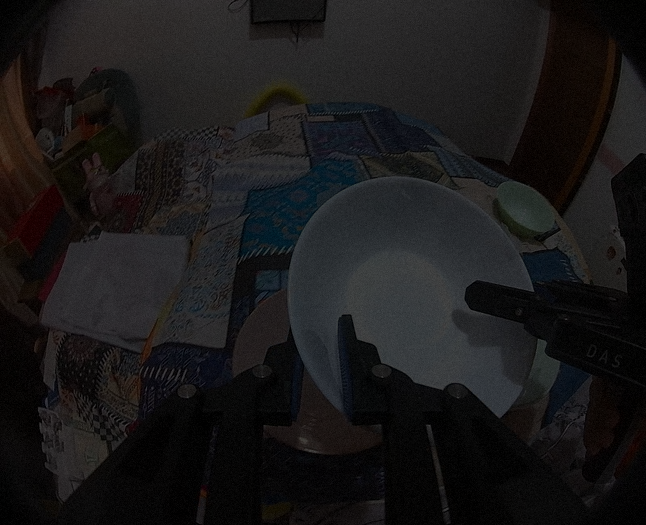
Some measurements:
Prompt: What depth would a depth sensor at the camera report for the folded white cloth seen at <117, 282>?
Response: 41.9 cm

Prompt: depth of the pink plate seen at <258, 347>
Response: 18.4 cm

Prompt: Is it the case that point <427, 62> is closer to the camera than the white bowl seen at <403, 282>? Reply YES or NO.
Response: NO

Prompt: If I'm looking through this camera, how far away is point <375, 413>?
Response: 6.3 cm

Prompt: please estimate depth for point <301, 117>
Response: 70.6 cm

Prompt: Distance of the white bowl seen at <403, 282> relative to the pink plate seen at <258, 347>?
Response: 12.1 cm

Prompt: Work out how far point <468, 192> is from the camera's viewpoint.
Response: 44.8 cm

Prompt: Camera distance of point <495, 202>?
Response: 42.4 cm

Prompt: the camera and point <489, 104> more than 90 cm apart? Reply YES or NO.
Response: YES

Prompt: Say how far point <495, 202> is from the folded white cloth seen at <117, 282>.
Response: 85.1 cm

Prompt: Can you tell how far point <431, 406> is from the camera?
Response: 6.2 cm

